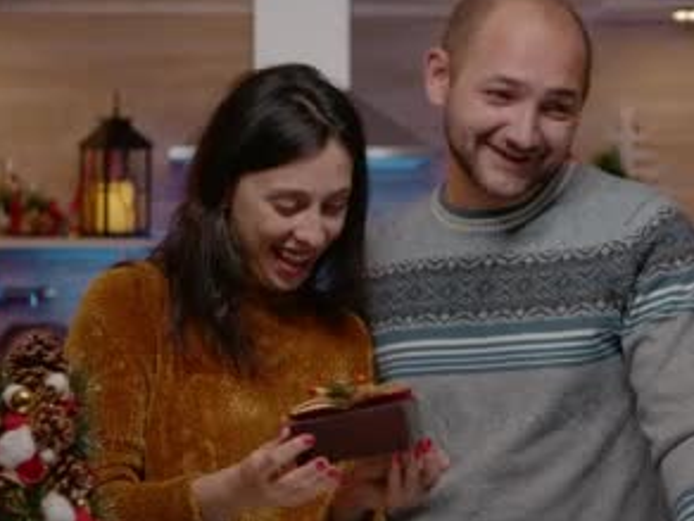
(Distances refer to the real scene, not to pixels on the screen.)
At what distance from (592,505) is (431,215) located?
1.36ft

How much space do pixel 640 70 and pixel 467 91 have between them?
390cm

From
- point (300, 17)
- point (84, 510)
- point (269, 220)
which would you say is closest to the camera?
point (84, 510)

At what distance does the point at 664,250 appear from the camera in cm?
272

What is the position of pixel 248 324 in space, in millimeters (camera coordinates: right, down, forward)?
(-114, 74, 2810)

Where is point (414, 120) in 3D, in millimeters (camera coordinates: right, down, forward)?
(183, -378, 6560)

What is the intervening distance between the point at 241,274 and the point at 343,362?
155mm

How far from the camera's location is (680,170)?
21.7 feet

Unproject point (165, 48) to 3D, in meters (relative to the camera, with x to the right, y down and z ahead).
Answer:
(-0.49, -0.56, 6.52)

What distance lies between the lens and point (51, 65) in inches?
256

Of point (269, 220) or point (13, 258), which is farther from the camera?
point (13, 258)

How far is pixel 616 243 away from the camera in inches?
108

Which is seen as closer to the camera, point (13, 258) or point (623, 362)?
point (623, 362)

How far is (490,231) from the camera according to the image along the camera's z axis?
281cm

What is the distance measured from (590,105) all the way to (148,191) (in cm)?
121

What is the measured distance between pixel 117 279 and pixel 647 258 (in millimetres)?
597

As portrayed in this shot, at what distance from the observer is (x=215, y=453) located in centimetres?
273

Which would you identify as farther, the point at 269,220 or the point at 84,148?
the point at 84,148

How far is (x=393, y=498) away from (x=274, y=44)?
3182mm

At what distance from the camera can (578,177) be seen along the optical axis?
9.30 ft

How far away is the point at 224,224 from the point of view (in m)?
2.82

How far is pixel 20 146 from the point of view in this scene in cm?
650

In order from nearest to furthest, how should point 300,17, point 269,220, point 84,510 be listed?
point 84,510, point 269,220, point 300,17
